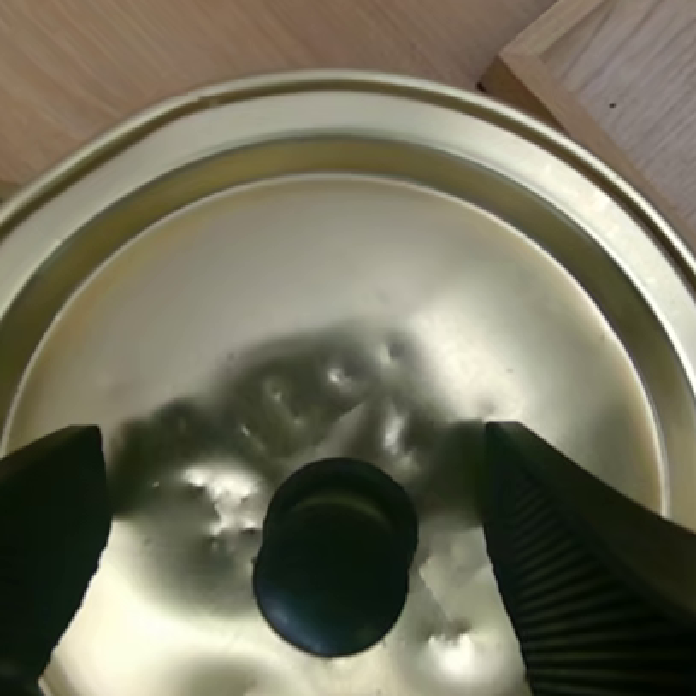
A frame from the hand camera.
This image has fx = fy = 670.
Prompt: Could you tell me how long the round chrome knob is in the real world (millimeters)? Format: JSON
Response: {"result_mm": null}

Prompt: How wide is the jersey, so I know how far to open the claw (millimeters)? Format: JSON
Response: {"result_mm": null}

Prompt: Is there a black knob in view? Format: JSON
Response: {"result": true}

